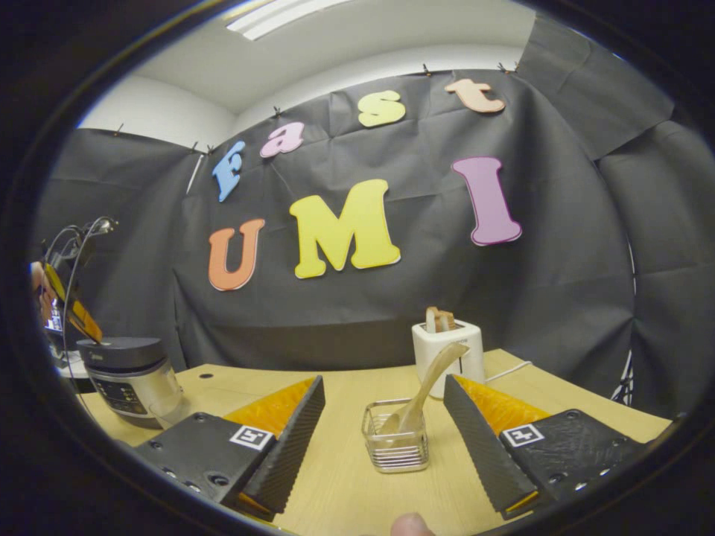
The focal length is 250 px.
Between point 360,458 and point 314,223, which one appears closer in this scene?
point 360,458

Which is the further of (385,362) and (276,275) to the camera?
(276,275)

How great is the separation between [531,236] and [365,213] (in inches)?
20.82

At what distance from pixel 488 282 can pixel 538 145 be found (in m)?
0.620

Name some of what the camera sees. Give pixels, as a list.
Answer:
- table (338, 476)
- clear holder (395, 444)

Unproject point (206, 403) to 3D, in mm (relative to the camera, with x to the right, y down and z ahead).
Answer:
(-421, 391, 461)

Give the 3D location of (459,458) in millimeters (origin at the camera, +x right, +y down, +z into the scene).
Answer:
(131, 287, 209)

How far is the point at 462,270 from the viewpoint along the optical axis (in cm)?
65.9

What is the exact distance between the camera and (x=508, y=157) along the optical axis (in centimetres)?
63.8

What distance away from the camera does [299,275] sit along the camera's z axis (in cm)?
82.0

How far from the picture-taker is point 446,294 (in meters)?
0.668

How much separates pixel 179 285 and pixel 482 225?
137.4 cm

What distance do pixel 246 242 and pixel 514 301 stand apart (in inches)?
39.68

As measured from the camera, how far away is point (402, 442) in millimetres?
227

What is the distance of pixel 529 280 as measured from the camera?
596 mm

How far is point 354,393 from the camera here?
0.534 meters

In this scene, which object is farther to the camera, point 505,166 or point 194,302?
point 194,302

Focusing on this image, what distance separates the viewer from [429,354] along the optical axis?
1.456 feet
